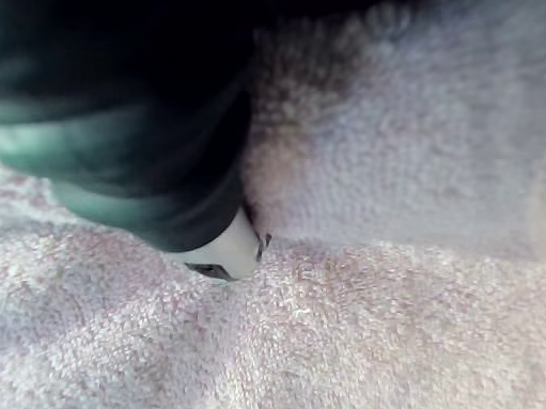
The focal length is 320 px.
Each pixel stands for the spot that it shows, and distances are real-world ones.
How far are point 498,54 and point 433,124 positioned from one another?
0.082ft

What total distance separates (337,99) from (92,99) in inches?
3.01

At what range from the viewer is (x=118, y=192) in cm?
6.5

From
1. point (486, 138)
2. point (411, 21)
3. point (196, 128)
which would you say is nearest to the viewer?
point (196, 128)

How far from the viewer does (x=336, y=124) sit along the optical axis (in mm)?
100

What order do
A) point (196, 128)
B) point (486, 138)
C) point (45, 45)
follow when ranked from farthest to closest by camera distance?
1. point (486, 138)
2. point (196, 128)
3. point (45, 45)

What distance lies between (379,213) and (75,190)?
93 millimetres

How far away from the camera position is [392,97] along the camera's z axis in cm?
10.6

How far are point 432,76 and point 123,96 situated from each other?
0.10m

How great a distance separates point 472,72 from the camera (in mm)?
106

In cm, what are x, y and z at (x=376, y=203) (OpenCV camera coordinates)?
(3.6, 0.0, 11.3)

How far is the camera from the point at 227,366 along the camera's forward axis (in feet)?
0.40

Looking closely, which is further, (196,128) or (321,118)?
(321,118)

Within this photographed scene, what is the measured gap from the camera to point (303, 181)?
4.21 inches

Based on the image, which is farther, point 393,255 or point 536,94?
point 393,255

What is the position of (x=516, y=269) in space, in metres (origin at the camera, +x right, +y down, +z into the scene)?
(0.112, 0.030, 0.151)

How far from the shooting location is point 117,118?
0.05 meters

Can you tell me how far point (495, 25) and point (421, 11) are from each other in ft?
0.09

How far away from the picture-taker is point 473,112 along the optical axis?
0.371ft

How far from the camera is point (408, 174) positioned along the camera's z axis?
0.12 m

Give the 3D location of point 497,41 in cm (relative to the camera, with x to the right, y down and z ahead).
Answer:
(6.6, -4.8, 9.9)

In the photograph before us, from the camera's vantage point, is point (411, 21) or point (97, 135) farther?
point (411, 21)

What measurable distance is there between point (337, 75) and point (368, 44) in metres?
0.01
